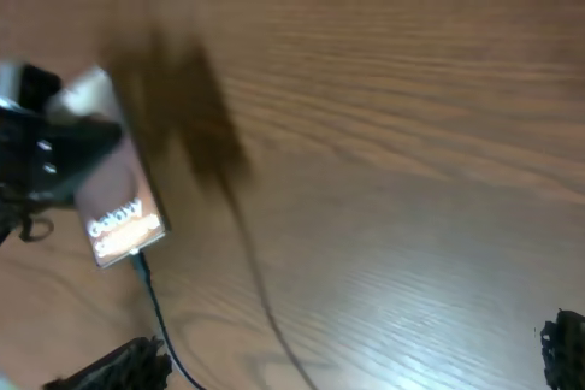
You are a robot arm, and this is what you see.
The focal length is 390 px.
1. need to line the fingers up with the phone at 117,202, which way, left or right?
left
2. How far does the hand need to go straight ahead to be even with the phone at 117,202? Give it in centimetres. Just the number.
22.9
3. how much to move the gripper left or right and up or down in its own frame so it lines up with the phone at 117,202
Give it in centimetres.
left by 18.8, then down by 5.6
